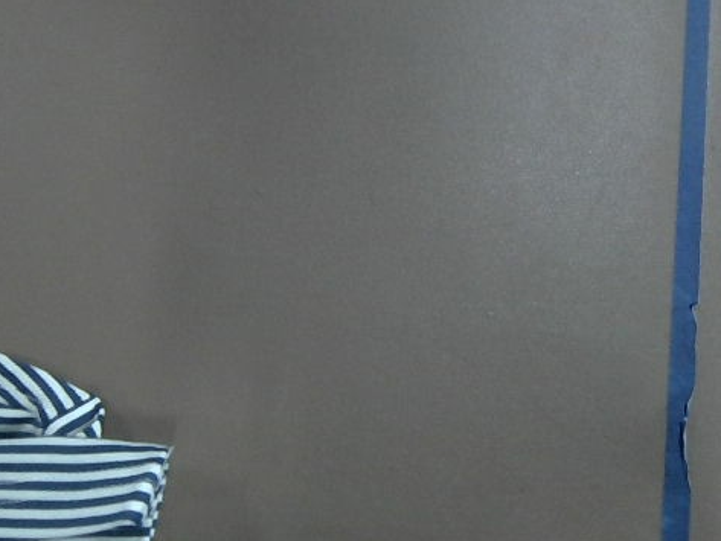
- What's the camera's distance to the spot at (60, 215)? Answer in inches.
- About 11.9 in
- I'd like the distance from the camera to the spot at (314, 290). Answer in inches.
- About 11.2 in
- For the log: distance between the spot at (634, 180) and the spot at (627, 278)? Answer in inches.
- About 1.7 in
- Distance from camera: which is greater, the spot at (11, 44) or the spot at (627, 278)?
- The spot at (11, 44)
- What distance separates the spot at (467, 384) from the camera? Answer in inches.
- About 10.6 in
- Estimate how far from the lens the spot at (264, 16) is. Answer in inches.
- About 12.5 in
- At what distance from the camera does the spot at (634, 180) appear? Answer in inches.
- About 11.2 in
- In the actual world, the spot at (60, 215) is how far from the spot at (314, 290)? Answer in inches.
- About 4.4 in
